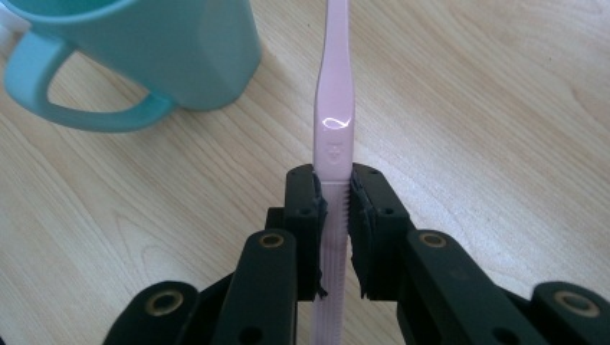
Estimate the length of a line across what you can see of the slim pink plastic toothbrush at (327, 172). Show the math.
True size ≈ 1.1 cm
Opposite edges: (315, 172), (349, 172)
Apparent size = 349 - 315 = 34 px
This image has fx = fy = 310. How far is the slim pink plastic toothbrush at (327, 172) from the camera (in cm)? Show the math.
Distance from the camera = focal length * true size / apparent size = 310 * 1.1 / 34 = 10.0 cm
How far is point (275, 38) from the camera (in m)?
0.204
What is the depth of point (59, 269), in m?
0.194
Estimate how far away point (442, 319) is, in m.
0.054
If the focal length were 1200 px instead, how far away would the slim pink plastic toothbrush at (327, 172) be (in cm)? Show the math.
Distance from the camera = focal length * true size / apparent size = 1200 * 1.1 / 34 = 38.8 cm
